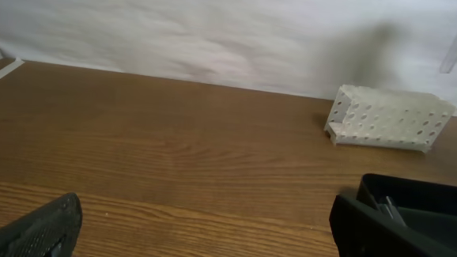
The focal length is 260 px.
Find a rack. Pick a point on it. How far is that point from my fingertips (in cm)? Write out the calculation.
Where the fingertips would meet: at (204, 210), depth ≈ 9.6 cm
Rack: at (387, 116), depth ≈ 43.3 cm
Ahead = object depth − fingertip depth = 43.3 − 9.6 = 33.7 cm
Right of the fingertips ≈ 31.3 cm
Down from the fingertips ≈ -3.4 cm
Distance = √(ahead² + right² + down²) = √(33.7² + 31.3² + (-3.4)²) = 46.1 cm
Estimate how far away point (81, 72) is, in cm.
63.4
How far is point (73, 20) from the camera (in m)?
0.60
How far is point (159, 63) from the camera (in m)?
0.63
